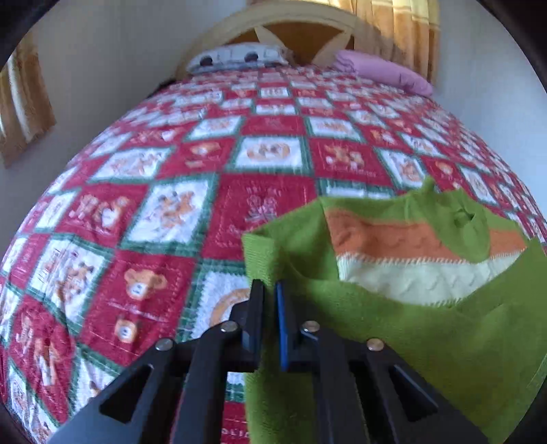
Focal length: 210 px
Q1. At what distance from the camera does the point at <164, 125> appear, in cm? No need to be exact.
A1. Maybe 35 cm.

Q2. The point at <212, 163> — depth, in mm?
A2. Around 227 mm.

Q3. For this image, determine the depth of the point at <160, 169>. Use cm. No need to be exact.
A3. About 23 cm from the camera.

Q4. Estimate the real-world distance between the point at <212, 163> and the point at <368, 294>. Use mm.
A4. roughly 206 mm

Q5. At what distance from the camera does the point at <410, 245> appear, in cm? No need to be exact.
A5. Somewhere near 14 cm.

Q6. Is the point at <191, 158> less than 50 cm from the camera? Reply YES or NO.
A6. YES

